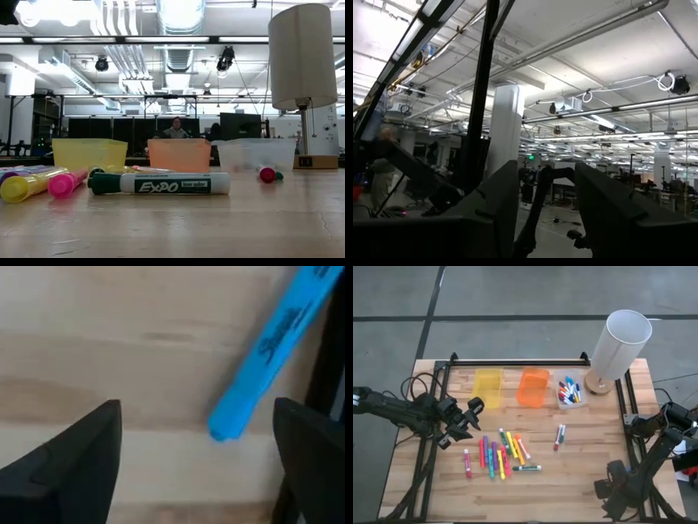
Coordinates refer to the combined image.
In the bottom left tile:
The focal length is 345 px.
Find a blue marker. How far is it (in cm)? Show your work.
Pixel: (288, 324)
Edge pixels: (270, 317), (302, 336)
Size in the image = √((302 - 270)² + (336 - 317)²) = 37 px
Physical size ≈ 1.7 cm
Distance from the camera = focal length × physical size / size in the image = 345 × 1.7 / 37 = 15.9 cm
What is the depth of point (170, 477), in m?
0.179
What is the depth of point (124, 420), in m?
0.163
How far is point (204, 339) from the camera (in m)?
0.161
